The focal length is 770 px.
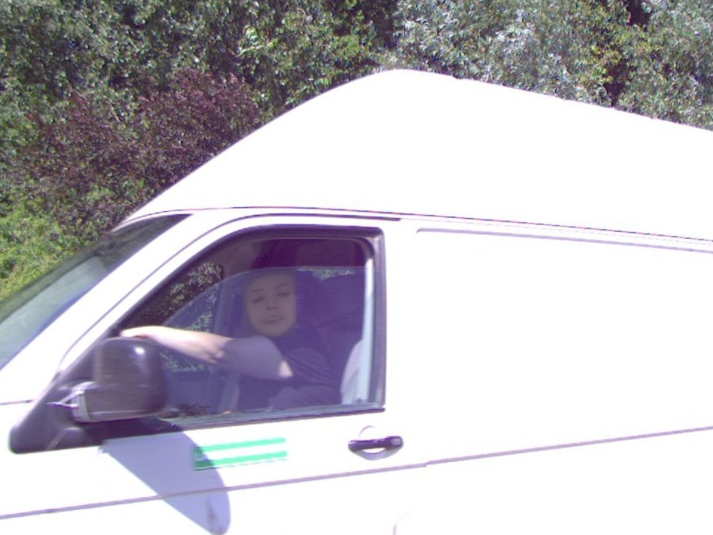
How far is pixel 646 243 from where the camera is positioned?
3.23m

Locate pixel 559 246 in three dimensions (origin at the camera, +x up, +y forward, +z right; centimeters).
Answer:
(7, 296, 78)

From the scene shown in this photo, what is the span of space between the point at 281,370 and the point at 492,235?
0.99m

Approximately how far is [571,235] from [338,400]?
4.22ft

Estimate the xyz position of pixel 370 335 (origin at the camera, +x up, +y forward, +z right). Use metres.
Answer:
(-0.24, 2.88, 0.05)

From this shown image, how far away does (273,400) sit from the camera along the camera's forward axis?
7.41 feet

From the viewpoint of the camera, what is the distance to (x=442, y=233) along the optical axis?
8.86 ft

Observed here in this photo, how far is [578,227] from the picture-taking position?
3.05 metres

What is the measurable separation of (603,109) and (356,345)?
1682mm

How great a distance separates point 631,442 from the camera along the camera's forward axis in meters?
2.92

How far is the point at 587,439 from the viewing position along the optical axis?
9.27 feet

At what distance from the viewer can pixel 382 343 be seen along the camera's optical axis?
2518 millimetres

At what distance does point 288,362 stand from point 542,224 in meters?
1.23

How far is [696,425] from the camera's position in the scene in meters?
3.12

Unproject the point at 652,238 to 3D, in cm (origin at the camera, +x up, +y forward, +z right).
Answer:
(12, 327, 126)

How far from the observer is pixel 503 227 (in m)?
2.79

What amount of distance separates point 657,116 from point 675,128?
4.7 inches

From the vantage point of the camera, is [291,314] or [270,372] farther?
[291,314]

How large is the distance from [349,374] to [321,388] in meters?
0.10
